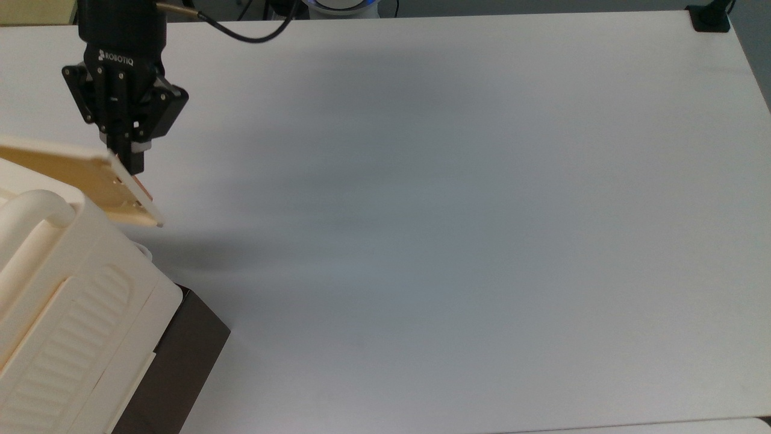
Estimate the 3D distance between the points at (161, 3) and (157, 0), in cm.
0.4
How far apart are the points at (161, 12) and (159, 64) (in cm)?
4.6
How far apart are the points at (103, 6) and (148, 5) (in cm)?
3.6
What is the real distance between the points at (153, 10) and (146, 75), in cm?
5.8
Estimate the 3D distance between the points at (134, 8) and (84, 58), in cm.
9.0
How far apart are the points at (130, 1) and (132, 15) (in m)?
0.011
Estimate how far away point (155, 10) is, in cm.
48.8
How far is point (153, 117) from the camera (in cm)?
50.8
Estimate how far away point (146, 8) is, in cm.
47.6
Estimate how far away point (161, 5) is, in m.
0.491
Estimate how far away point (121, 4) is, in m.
0.463
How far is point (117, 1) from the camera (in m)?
0.461
